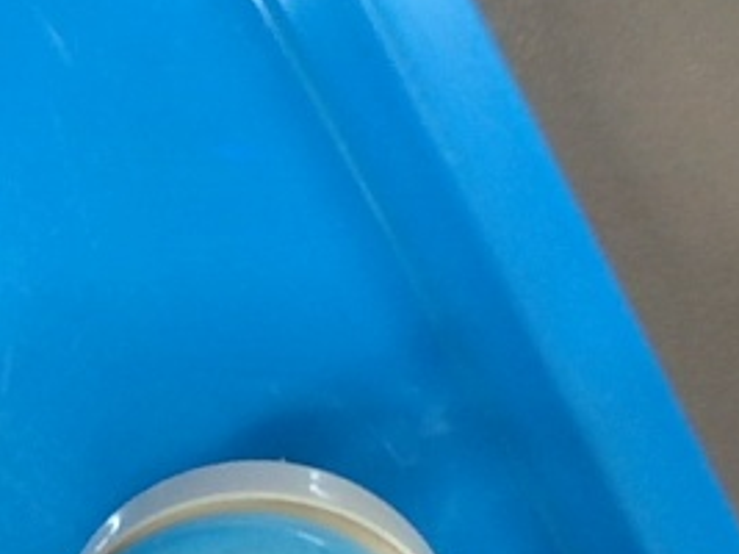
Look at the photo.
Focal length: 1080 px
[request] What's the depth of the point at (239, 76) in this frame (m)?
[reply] 0.169 m
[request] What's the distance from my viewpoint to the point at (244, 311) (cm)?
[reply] 17.6 cm
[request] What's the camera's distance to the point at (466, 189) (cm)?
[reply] 14.7 cm
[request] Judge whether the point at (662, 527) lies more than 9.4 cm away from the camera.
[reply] Yes
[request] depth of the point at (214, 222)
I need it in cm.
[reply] 17.3 cm
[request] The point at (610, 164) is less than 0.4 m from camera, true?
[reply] Yes
